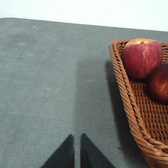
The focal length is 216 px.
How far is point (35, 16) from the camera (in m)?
0.699
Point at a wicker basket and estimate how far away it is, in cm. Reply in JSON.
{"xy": [145, 131], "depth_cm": 21.1}
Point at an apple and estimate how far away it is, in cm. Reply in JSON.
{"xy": [142, 57], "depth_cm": 36.5}
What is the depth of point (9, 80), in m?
0.387
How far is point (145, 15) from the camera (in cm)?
69.1
